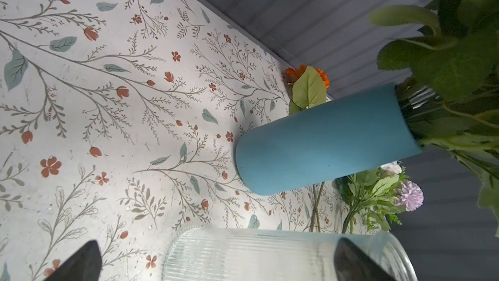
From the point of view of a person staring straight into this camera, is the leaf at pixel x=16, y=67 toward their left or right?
Right.
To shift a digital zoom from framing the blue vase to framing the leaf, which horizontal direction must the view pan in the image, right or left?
Left.
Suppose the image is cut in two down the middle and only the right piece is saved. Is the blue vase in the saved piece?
Yes.
